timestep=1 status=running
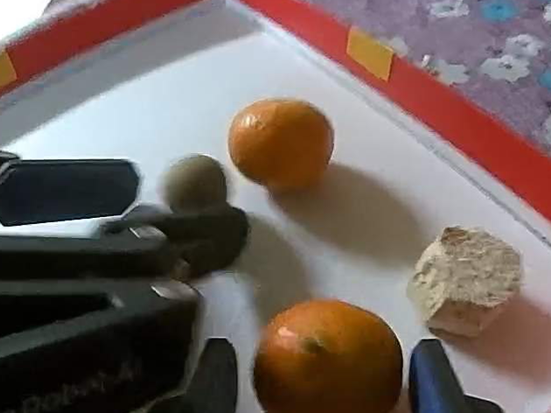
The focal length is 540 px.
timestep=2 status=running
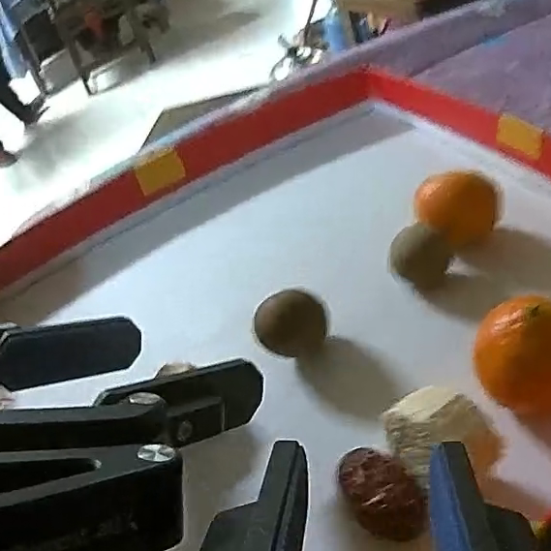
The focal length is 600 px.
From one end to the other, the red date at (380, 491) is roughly 29mm.
